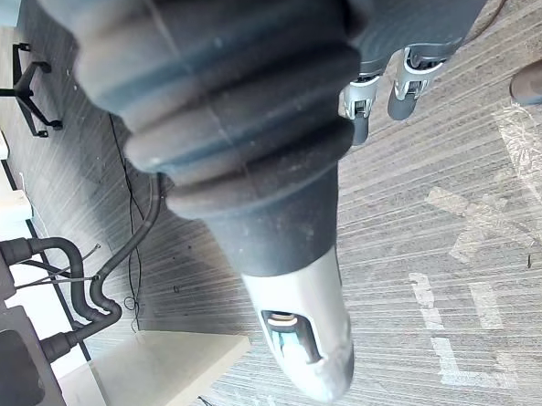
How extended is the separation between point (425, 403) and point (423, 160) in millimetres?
649

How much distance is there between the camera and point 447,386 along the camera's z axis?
679mm

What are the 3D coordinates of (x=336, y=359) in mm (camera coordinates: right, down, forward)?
(19, 45, 78)

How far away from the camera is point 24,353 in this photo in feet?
2.37

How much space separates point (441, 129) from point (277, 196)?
0.63 m

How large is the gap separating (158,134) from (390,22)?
6.0 centimetres

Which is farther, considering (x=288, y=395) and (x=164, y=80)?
(x=288, y=395)

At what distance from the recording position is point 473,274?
23.17 inches

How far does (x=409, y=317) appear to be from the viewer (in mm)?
698

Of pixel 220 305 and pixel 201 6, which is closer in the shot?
pixel 201 6

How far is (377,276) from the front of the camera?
723mm

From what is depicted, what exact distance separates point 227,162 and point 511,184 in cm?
65.2

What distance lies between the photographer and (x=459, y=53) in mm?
521

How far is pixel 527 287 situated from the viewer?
1.764ft

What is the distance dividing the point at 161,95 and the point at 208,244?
1129 mm

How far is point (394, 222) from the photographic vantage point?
664 millimetres

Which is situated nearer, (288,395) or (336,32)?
(336,32)

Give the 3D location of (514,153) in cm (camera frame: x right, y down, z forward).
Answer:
(44.5, -9.0, 50.6)

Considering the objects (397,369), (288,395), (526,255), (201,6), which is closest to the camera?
(201,6)

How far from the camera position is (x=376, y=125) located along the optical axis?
638 mm

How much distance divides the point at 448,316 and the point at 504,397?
0.706 feet

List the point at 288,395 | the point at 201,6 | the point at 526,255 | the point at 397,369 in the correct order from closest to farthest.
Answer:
the point at 201,6 < the point at 526,255 < the point at 397,369 < the point at 288,395

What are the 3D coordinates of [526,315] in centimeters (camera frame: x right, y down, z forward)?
(51.7, 22.8, 55.0)
